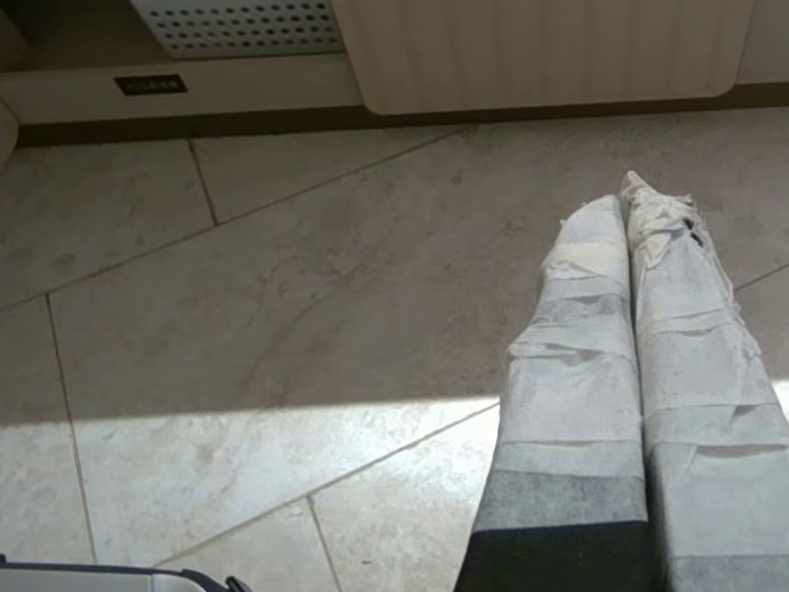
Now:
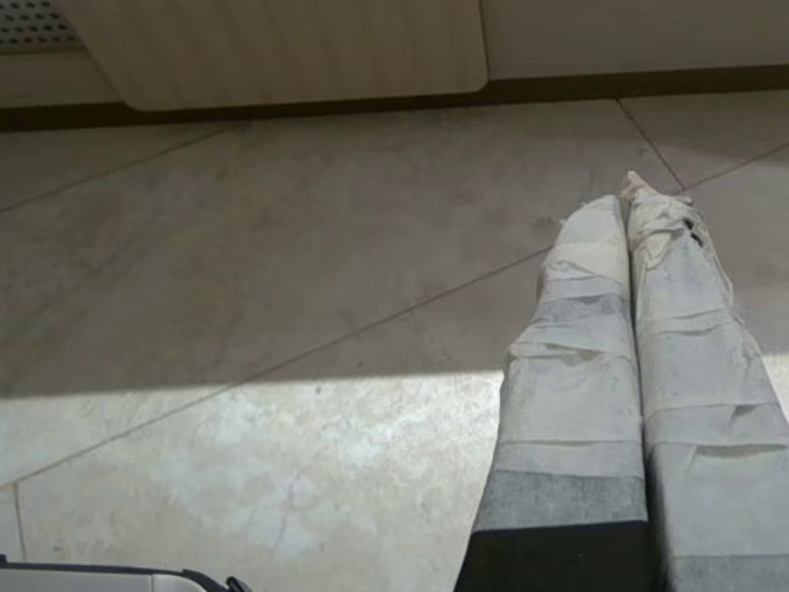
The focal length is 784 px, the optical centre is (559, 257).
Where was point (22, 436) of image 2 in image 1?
[306, 447]
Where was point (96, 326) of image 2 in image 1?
[360, 334]
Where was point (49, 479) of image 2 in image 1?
[342, 490]
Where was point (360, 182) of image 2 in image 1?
[602, 187]
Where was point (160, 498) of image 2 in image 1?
[461, 510]
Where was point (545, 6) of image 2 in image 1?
out of view
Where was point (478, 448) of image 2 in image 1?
hidden
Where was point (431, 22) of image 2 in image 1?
[698, 27]
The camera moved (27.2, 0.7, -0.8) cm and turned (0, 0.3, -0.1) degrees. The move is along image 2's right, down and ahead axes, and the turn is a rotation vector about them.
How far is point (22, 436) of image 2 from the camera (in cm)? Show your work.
Same point in image 1: (306, 447)
Lens distortion: small
Without the rotation = (306, 447) rotated by (0, -0.3, 0.1) degrees = (301, 447)
Shift in x = 301 - 22 = 279 px
Pixels from centre = 301 - 559 = -258 px
Depth = (focal length * move right - pixels from centre * move ahead) / shift = (784 * 27.2 - (-258) * (-0.8)) / 279 = (21324.8 - 206.4) / 279 = 21118.4 / 279 = 75.7 cm
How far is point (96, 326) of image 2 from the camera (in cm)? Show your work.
Same point in image 1: (360, 334)
Lens distortion: small
Without the rotation = (360, 334) rotated by (0, -0.3, 0.1) degrees = (355, 334)
Shift in x = 355 - 96 = 259 px
Pixels from centre = 355 - 559 = -204 px
Depth = (focal length * move right - pixels from centre * move ahead) / shift = (784 * 27.2 - (-204) * (-0.8)) / 259 = (21324.8 - 163.2) / 259 = 21161.6 / 259 = 81.7 cm
